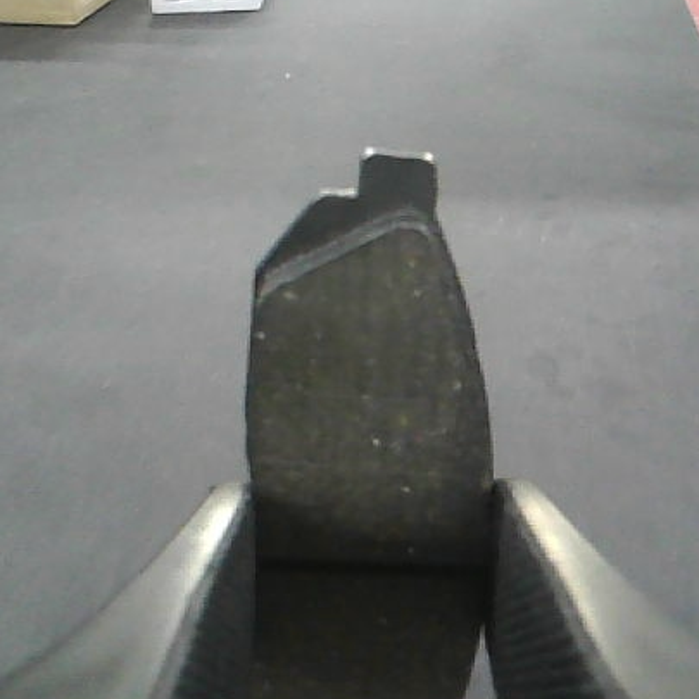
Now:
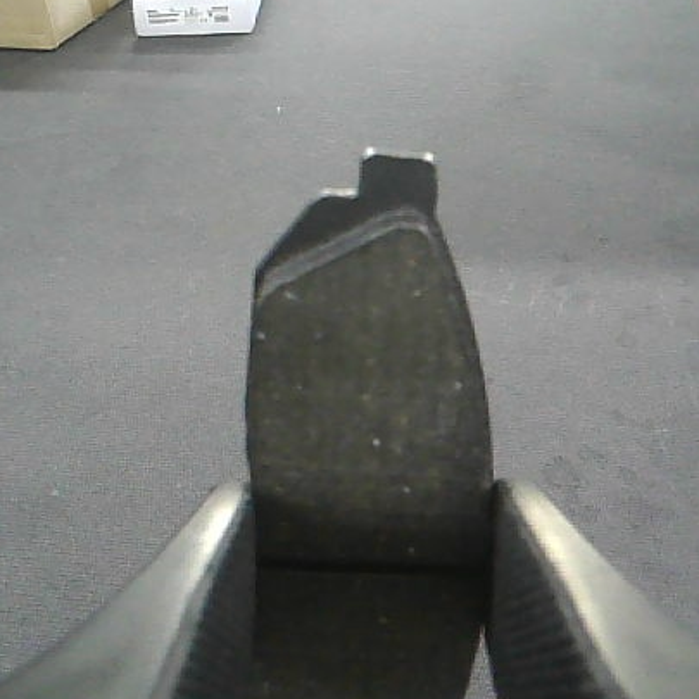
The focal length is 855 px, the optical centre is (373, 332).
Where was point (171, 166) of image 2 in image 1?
[191, 124]
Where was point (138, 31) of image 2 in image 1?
[154, 9]
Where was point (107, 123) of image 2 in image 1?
[130, 88]
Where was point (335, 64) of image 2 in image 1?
[339, 37]
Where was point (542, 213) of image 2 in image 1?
[529, 160]
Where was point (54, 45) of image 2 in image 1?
[76, 21]
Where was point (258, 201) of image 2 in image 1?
[271, 152]
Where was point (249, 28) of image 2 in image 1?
[257, 5]
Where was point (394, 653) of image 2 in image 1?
moved
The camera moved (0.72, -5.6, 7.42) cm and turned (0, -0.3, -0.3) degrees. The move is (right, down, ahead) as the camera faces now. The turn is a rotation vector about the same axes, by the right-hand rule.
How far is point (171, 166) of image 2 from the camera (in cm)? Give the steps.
Match in image 1: (191, 124)
Lens distortion: small
Corrected for the turn = (191, 124) rotated by (0, 0.3, 0.3) degrees = (197, 123)
Disparity in y = 123 - 166 = -43 px
Pixels from centre = 123 - 332 = -209 px
Depth = (focal length * move down - pixels from centre * move ahead) / disparity = (855 * (-5.6) - (-209) * 7.42) / (-43) = (-4788 - (-1550.78)) / (-43) = -3237.22 / (-43) = 75.3 cm
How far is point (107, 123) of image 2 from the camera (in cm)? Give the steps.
Match in image 1: (130, 88)
Lens distortion: small
Corrected for the turn = (130, 88) rotated by (0, 0.3, 0.3) degrees = (136, 87)
Disparity in y = 87 - 123 = -36 px
Pixels from centre = 87 - 332 = -245 px
Depth = (focal length * move down - pixels from centre * move ahead) / disparity = (855 * (-5.6) - (-245) * 7.42) / (-36) = (-4788 - (-1817.9)) / (-36) = -2970.1 / (-36) = 82.5 cm
